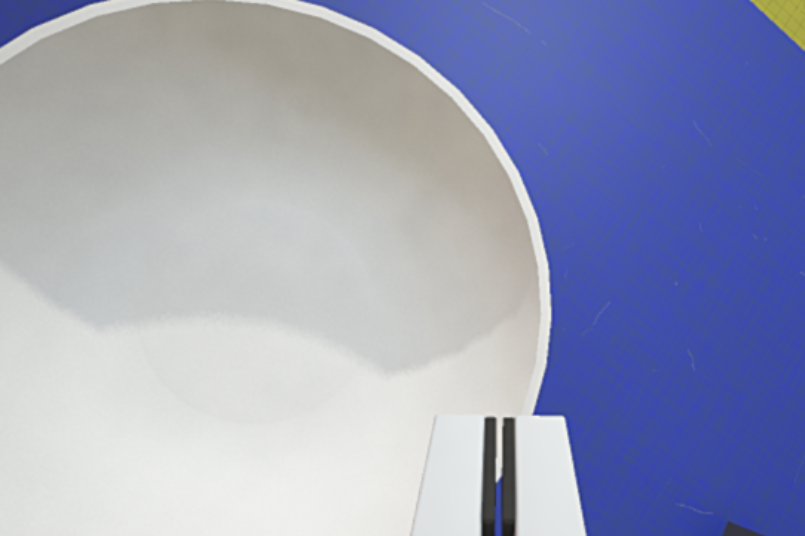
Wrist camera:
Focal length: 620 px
Along the gripper's pointing direction, would the bowl at (192,306) lie beyond a 3 cm advance?
A. No
B. Yes
B.

How far is point (363,205) in front of your fingers, counting only the gripper's forward direction?
A. 9.6 cm
B. 2.6 cm
C. 1.4 cm
D. 5.1 cm
A.

What side-to-side motion aligns the claw with the bowl at (192,306)?
A. right by 9.2 cm
B. left by 9.2 cm
B.

How far are the gripper fingertips from point (269,339)?
A. 9.9 cm
B. 4.4 cm
C. 6.6 cm
D. 14.9 cm
A.

From the wrist camera, does point (363,205) show up left or right of the gripper?
A. right
B. left
B.

